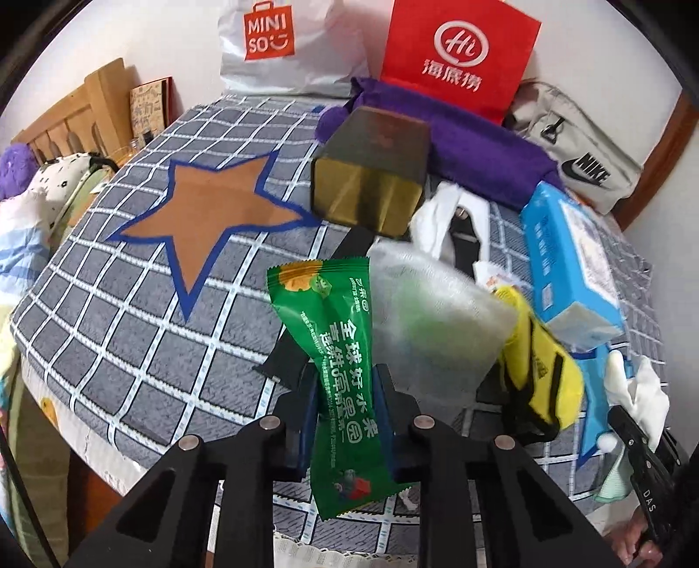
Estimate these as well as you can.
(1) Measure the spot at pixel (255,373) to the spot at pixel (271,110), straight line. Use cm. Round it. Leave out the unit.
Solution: 36
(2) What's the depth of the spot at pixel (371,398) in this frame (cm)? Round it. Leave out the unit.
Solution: 11
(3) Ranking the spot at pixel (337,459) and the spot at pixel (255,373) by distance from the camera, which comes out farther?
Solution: spot at pixel (255,373)
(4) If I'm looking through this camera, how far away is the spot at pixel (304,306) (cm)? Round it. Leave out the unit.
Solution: 12
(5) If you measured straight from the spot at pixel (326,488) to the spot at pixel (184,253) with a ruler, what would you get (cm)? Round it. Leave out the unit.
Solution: 19
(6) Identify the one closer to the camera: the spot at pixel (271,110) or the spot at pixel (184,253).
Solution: spot at pixel (184,253)
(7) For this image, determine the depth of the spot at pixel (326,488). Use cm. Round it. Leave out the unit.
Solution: 9
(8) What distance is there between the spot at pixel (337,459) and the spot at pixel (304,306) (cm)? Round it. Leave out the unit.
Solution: 7
